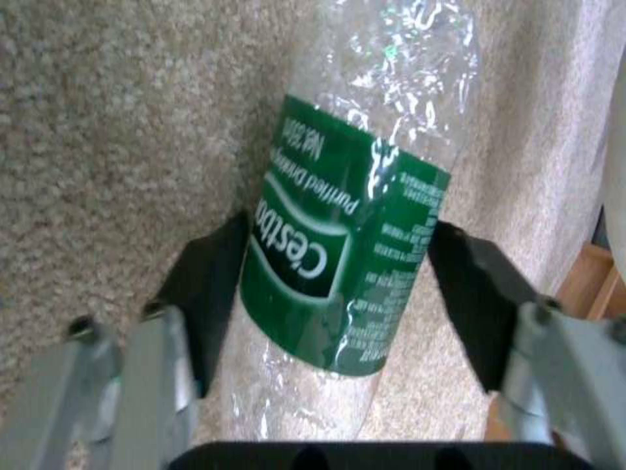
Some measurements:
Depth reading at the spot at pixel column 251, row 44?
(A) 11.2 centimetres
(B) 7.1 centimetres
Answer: A
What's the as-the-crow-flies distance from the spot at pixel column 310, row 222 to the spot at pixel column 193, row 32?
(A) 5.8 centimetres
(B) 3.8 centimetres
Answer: A
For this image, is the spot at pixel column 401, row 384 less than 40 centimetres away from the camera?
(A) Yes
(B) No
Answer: A
